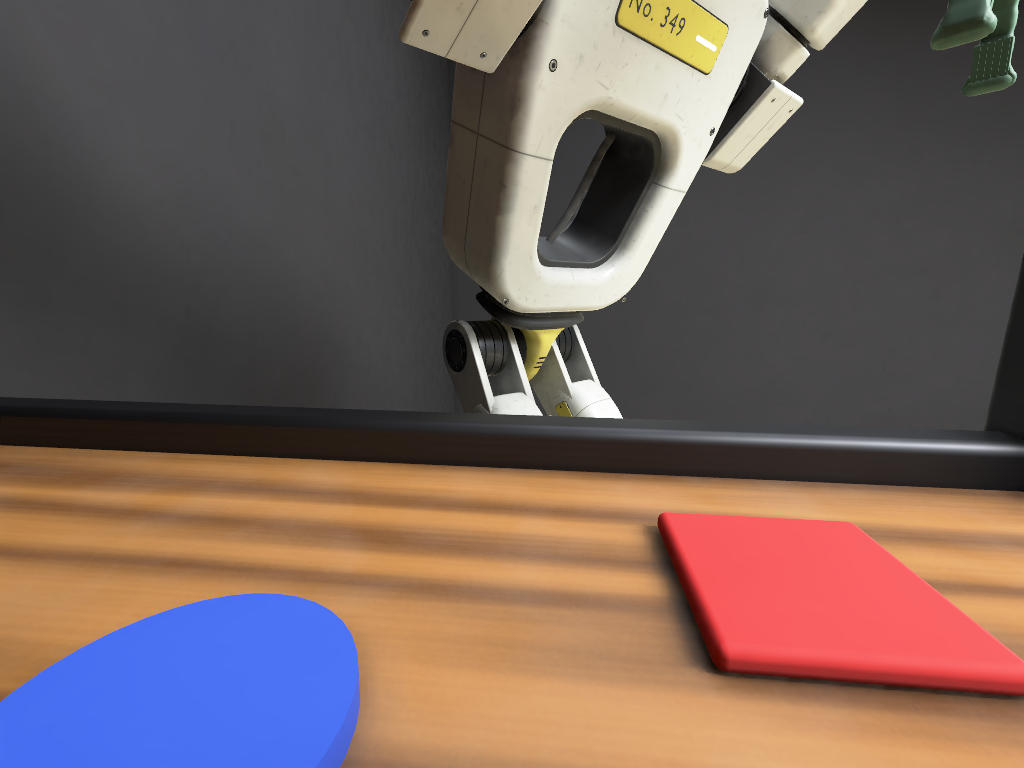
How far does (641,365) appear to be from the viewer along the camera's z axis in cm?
335.1

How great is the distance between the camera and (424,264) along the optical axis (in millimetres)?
2668

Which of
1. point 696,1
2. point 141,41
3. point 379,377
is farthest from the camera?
point 379,377

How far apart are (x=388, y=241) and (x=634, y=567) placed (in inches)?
83.45

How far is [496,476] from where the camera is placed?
0.948ft

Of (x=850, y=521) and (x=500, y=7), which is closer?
(x=850, y=521)

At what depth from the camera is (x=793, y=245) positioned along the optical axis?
3093 millimetres

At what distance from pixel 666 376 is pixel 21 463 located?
336.4cm

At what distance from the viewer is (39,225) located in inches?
27.20

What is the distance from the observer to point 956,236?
2.990 meters

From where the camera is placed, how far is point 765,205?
3.060 meters

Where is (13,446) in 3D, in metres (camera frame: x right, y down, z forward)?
(-0.356, 0.045, 0.334)

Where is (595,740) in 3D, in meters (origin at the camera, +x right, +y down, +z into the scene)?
(0.022, 0.093, 0.122)

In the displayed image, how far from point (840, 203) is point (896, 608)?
3.693 m

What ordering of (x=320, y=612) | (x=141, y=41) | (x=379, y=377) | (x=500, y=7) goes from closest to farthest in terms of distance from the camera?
1. (x=320, y=612)
2. (x=500, y=7)
3. (x=141, y=41)
4. (x=379, y=377)

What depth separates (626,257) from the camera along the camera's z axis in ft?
2.646

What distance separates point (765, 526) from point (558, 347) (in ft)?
2.331

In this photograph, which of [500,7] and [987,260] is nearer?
[500,7]

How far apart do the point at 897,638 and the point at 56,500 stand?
0.380 meters

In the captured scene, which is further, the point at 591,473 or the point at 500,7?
the point at 500,7

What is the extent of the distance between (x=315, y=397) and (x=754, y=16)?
1399mm

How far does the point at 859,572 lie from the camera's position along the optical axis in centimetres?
17.8

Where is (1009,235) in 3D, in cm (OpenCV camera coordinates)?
(314.3, -93.8, 296.0)
